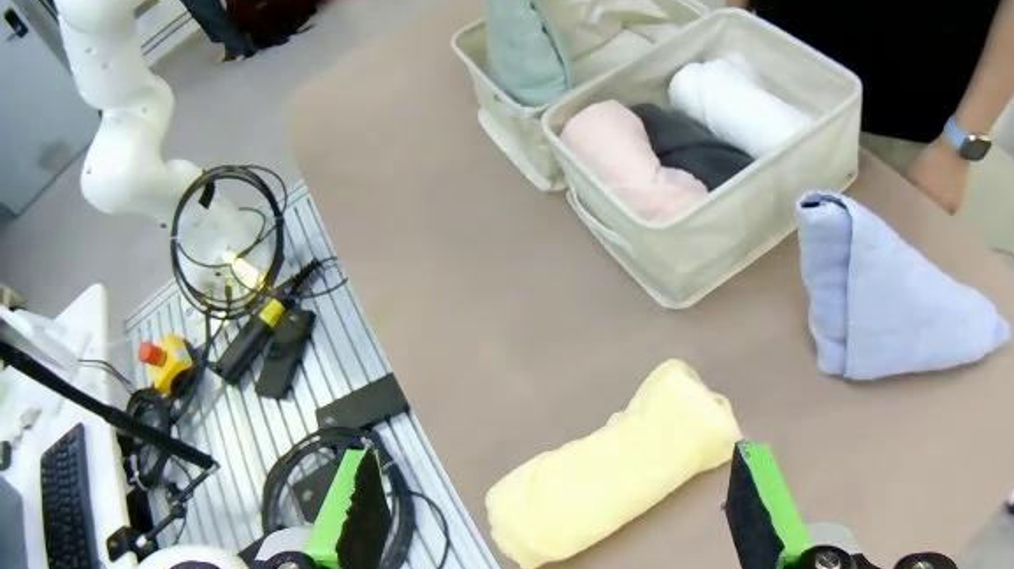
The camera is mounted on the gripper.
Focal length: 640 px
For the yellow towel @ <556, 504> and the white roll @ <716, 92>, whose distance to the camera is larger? the white roll
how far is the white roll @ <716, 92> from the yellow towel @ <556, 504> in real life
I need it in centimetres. 47.9 cm
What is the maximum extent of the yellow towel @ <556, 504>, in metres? 0.228 m
